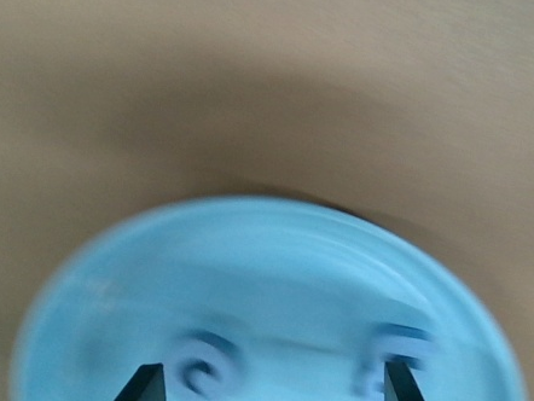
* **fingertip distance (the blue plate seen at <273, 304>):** 0.032 meters
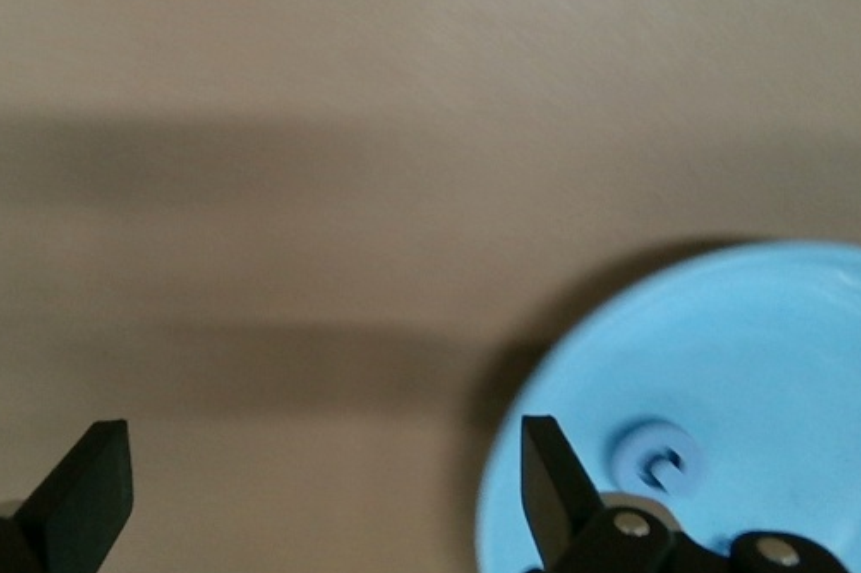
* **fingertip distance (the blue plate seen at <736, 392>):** 0.163 meters
